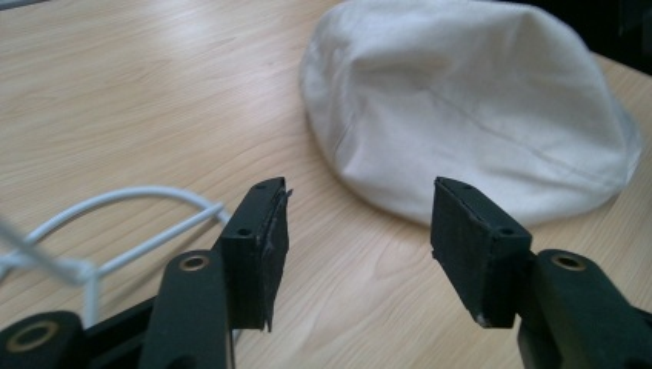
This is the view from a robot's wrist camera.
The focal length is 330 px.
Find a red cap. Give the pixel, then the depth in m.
No red cap in view, so I can't say.
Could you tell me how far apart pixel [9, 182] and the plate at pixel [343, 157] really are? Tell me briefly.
I can't tell, because I don't see any plate.
From this vantage point, how far off is pixel [608, 217]? Tell me briefly.
The camera is 0.232 m from pixel [608, 217].
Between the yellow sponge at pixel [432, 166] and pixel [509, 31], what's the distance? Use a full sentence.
I can't answer that: there isn't a yellow sponge in the photo.
Give the pixel coordinates of the cap.
[469, 108]
